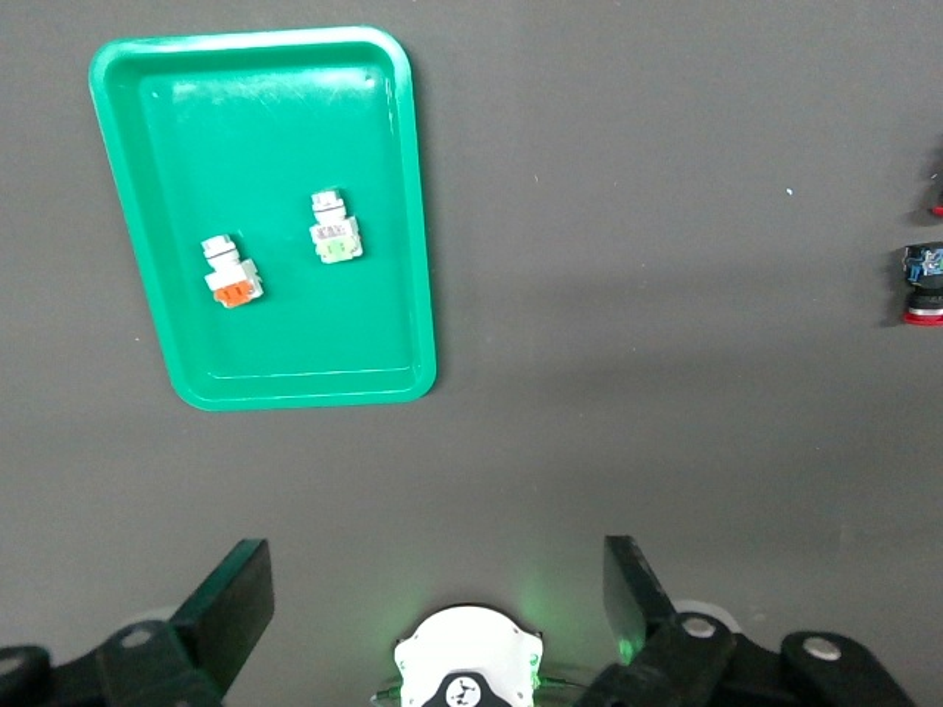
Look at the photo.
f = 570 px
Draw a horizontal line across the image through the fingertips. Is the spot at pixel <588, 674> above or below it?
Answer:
below
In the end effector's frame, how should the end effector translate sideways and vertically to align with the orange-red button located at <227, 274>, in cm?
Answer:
21.7 cm left, 10.8 cm up
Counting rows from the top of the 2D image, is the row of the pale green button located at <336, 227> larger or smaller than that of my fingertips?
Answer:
smaller
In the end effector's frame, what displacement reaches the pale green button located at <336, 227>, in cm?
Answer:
11.4 cm left, 14.9 cm up, 35.5 cm forward
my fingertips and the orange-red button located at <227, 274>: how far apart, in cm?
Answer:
43.9 cm
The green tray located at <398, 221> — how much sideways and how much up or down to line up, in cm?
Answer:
6.2 cm left, 15.8 cm up
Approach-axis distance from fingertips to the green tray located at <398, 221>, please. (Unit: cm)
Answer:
38.2 cm
